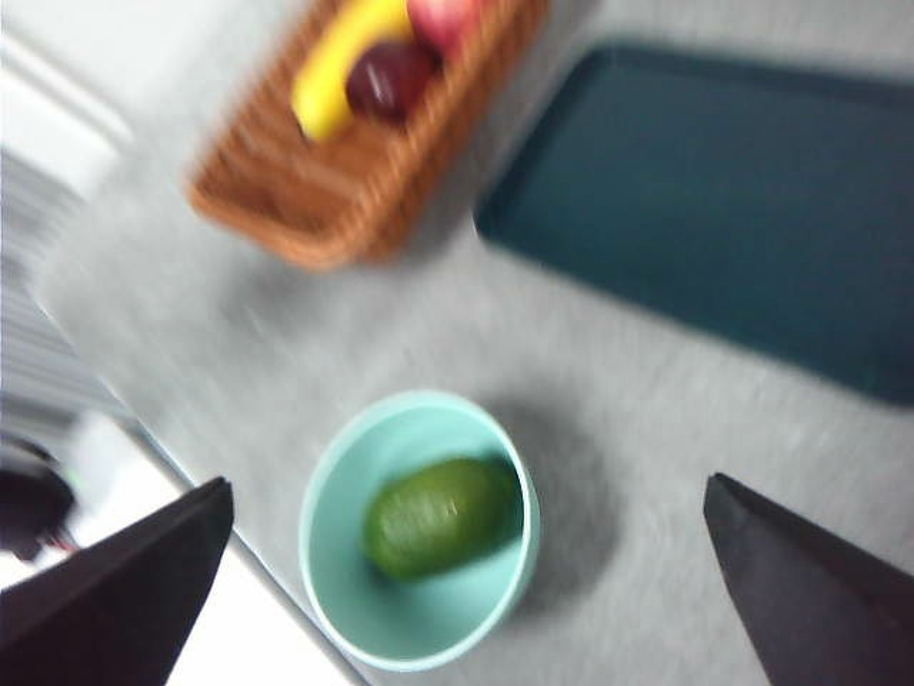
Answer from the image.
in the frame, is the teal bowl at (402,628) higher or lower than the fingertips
In the frame, the teal bowl at (402,628) appears lower than the fingertips.

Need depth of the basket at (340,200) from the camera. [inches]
18.3 inches, roughly.

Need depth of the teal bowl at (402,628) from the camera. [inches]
11.6 inches, roughly.

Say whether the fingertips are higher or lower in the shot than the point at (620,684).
In the shot, the fingertips appear higher than the point at (620,684).

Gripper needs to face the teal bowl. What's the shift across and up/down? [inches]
Correction is 1.2 inches to the left and 6.1 inches down.

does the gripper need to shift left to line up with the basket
Yes

